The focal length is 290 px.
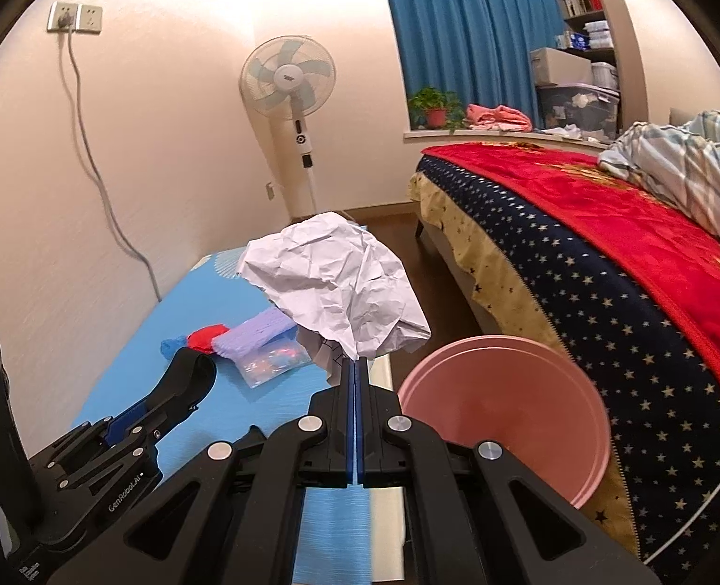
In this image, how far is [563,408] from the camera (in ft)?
0.912

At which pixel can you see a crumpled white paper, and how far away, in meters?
[335, 285], 0.133 meters

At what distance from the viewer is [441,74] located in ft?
5.589

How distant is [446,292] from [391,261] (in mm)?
944

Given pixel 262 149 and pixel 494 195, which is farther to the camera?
pixel 262 149

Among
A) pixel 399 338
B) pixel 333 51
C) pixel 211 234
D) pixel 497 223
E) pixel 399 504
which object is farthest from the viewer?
pixel 333 51

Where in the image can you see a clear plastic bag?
(268, 359)

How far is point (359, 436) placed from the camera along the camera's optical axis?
0.255ft

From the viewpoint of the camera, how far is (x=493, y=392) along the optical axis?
36.2cm

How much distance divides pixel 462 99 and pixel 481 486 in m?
2.445

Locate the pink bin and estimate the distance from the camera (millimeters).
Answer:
(508,412), 361 millimeters

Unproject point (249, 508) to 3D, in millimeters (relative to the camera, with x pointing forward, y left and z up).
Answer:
(46, 23, -46)

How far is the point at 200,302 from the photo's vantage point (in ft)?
1.691

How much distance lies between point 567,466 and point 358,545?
26.2cm

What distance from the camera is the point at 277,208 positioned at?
4.764 feet

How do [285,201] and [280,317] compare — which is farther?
[285,201]

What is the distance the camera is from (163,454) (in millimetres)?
237

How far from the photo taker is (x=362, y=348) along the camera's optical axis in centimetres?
13.4

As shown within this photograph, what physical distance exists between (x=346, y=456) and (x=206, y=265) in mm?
719

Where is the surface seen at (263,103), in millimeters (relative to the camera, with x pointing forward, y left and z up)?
(1072, 438, 873)
